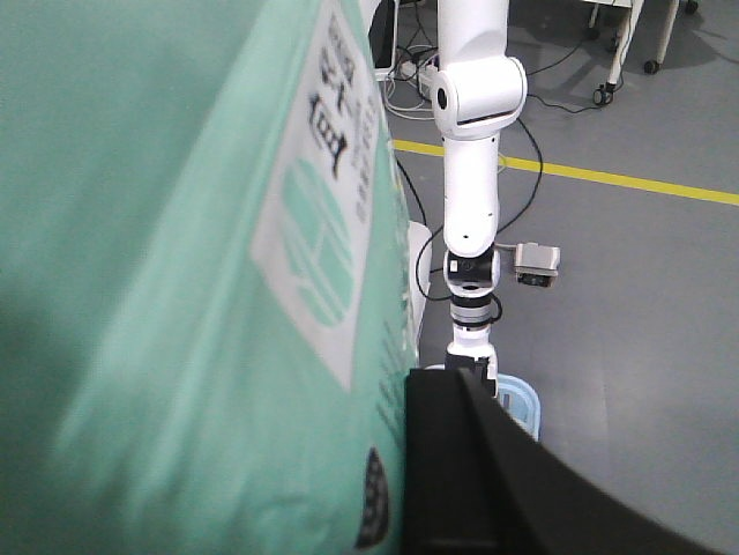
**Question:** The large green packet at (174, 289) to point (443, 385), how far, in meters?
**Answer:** 0.060 meters.

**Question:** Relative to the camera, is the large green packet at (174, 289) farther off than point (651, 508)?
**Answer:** Nope.

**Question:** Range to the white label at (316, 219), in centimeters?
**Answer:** 8.0 centimeters.

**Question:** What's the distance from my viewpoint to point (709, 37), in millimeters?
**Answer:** 2712 millimeters.

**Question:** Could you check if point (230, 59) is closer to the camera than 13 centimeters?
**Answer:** Yep.

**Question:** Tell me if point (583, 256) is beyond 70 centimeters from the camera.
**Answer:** Yep.

